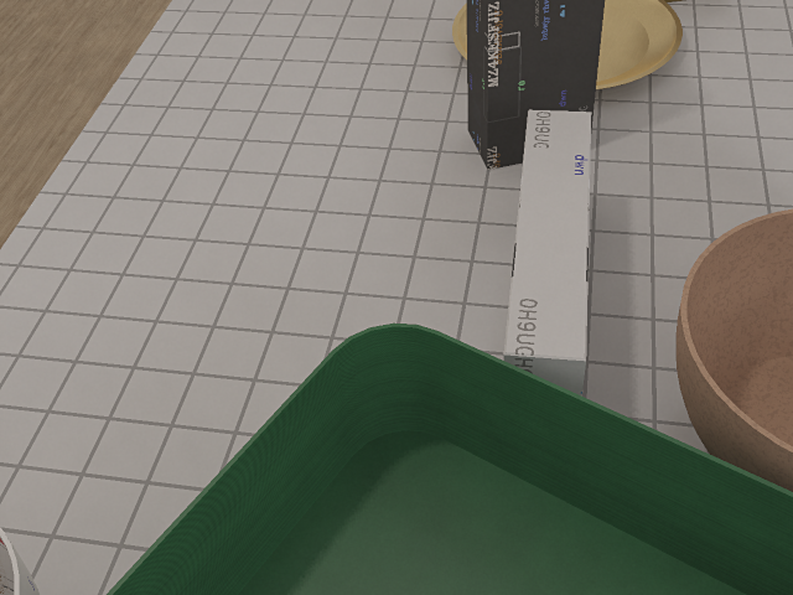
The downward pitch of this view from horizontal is 46 deg.
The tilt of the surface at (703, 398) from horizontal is 87 deg.
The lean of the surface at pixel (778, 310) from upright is 30 deg.
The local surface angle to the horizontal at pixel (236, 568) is 90 deg.
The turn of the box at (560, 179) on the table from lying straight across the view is 81 deg.
